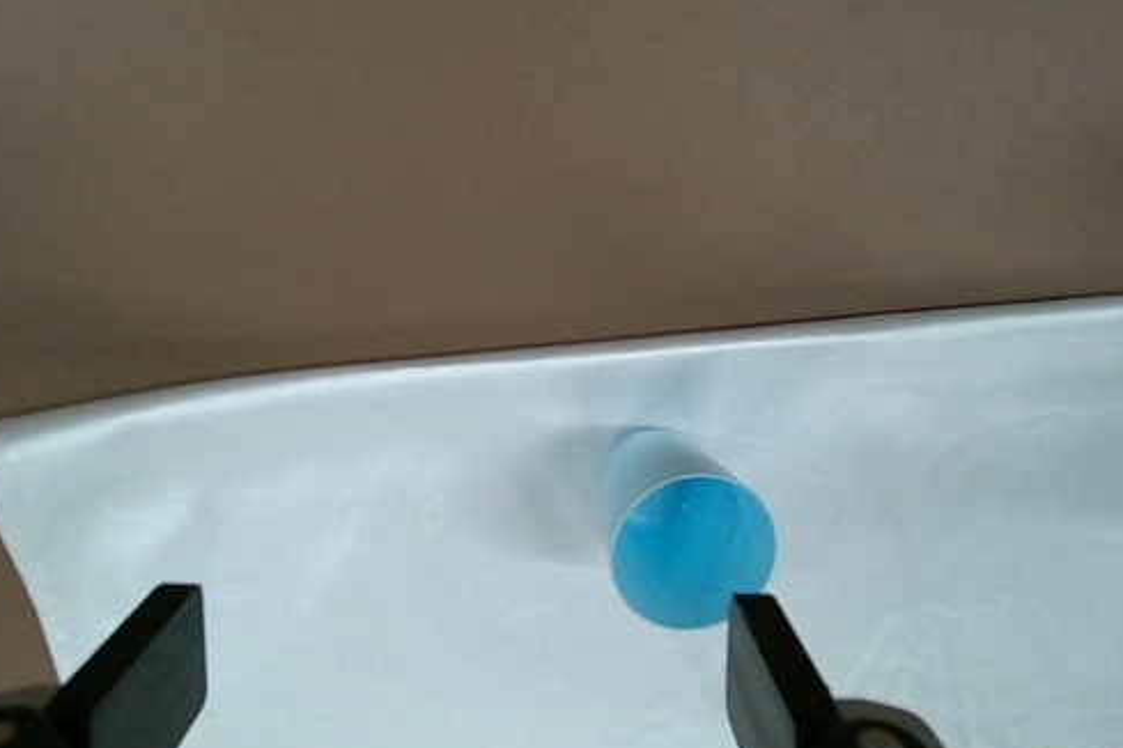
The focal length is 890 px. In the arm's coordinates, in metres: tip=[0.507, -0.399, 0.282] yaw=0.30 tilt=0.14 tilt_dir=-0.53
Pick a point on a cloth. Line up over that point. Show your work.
Cloth: pixel (1004, 492)
Spot straight below the gripper: (448, 313)
Offset right in the image ≈ 0.305 m
Offset up in the image ≈ -0.112 m
Image right, in the arm's axes = (cos(yaw), sin(yaw)) = (cos(0.30), sin(0.30)) = (0.955, 0.296)
Image up, in the arm's axes = (-sin(yaw), cos(yaw)) = (-0.296, 0.955)
Move = offset right × image right + offset up × image up = 0.305 × (0.955, 0.296) + (-0.112) × (-0.296, 0.955) = (0.324, -0.017) m
Goal = tip + move = (0.507, -0.399) + (0.324, -0.017) = (0.831, -0.416) m
Length of the move = √(0.324² + (-0.017)²) = 0.324 m
Already lined up (within 0.02 m)? 0.324 ≥ 0.02, so no
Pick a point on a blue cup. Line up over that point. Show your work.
Blue cup: pixel (692, 540)
Spot straight below the gripper: (448, 313)
Offset right in the image ≈ 0.120 m
Offset up in the image ≈ -0.117 m
Image right, in the arm's axes = (cos(yaw), sin(yaw)) = (cos(0.30), sin(0.30)) = (0.955, 0.296)
Image up, in the arm's axes = (-sin(yaw), cos(yaw)) = (-0.296, 0.955)
Move = offset right × image right + offset up × image up = 0.120 × (0.955, 0.296) + (-0.117) × (-0.296, 0.955) = (0.149, -0.076) m
Goal = tip + move = (0.507, -0.399) + (0.149, -0.076) = (0.656, -0.475) m
Length of the move = √(0.149² + (-0.076)²) = 0.167 m
Already lined up (within 0.02 m)? 0.167 ≥ 0.02, so no
